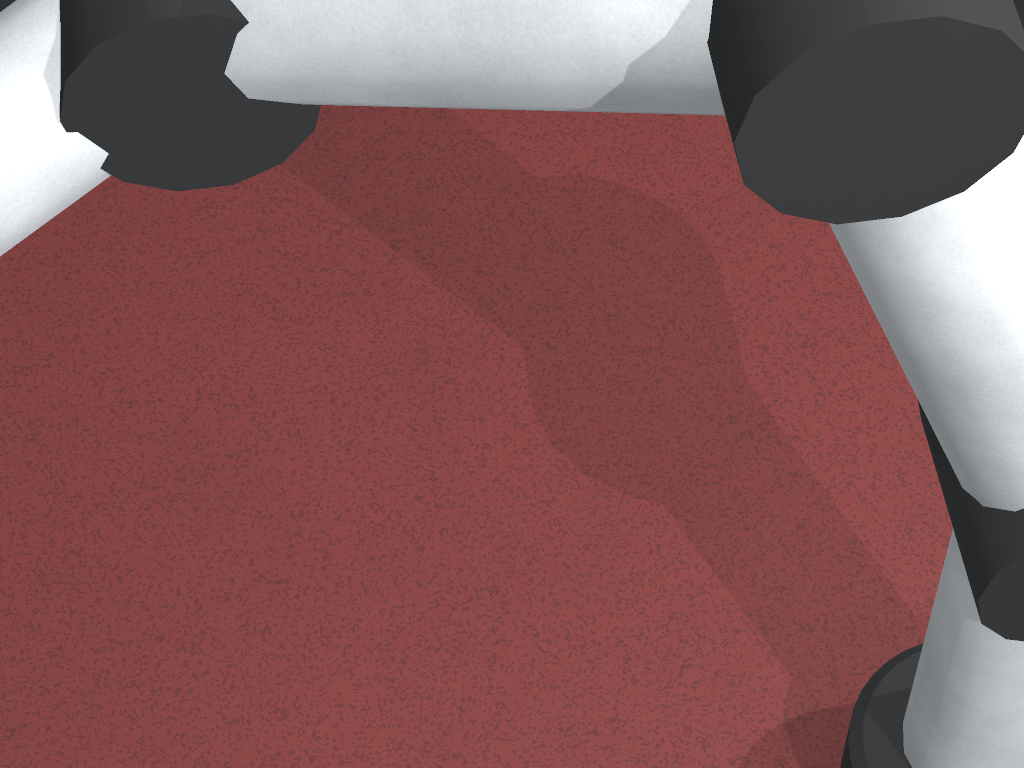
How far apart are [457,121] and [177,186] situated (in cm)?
38.7

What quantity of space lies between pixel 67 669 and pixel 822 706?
9.65 inches

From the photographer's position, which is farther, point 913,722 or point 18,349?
point 18,349

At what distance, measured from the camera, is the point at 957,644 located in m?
0.701

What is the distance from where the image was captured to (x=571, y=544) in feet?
2.819

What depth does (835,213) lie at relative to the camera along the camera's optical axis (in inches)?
19.60

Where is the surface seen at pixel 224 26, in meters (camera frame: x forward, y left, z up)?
(0.547, 0.061, 0.076)

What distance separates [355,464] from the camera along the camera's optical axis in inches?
34.57

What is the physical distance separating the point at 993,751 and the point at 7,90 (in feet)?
1.138

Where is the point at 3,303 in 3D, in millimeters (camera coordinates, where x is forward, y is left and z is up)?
(918, 182, 29)

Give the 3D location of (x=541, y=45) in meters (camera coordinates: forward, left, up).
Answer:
(0.510, -0.006, 0.067)

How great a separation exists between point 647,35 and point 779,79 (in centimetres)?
4.2

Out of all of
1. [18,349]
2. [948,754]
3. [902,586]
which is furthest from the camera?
[18,349]

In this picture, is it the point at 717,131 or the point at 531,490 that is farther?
the point at 717,131

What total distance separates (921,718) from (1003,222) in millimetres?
256

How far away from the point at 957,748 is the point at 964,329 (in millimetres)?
221

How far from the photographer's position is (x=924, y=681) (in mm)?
737

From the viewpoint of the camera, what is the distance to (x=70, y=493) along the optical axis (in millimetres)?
872

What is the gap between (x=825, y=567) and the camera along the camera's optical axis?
85.4 cm

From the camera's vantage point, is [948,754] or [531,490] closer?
[948,754]

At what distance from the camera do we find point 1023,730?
725 mm

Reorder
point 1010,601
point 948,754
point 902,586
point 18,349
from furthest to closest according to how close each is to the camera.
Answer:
point 18,349 → point 902,586 → point 948,754 → point 1010,601

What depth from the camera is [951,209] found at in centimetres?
51.9
